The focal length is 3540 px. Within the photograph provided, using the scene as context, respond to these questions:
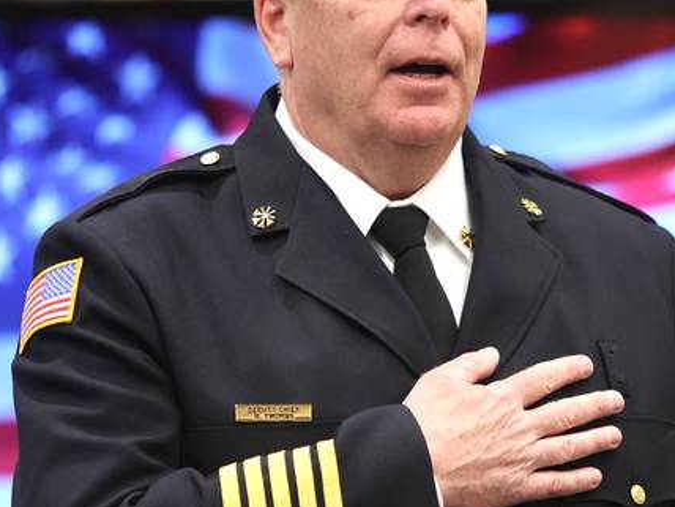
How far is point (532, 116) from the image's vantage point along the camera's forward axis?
6027 mm

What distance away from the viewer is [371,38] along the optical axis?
10.3ft

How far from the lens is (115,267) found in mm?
3008

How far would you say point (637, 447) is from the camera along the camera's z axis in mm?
3103

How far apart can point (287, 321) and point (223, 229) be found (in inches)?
6.0

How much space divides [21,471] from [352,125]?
0.47 meters

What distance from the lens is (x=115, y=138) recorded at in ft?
20.0

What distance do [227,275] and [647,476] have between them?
0.41 m

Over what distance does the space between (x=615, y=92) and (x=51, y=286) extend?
3069 millimetres

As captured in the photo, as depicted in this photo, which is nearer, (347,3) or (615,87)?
(347,3)

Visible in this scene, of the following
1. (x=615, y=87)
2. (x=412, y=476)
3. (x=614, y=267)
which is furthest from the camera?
(x=615, y=87)

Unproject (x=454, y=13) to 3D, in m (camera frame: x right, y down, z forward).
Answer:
(0.10, -0.21, 3.14)

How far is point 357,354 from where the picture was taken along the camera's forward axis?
3025 mm

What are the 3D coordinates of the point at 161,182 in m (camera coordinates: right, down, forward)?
(-0.16, -0.07, 3.26)

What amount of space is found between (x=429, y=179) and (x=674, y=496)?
38cm

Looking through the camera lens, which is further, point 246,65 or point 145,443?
point 246,65

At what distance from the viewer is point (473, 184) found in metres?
3.31

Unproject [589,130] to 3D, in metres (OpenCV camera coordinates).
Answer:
(0.43, -0.21, 6.01)

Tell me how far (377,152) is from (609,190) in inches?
112

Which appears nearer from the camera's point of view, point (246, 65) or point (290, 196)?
point (290, 196)

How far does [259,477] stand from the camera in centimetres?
283

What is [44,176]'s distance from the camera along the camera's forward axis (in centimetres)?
613

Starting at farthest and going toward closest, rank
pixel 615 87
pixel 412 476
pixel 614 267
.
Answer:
pixel 615 87 → pixel 614 267 → pixel 412 476
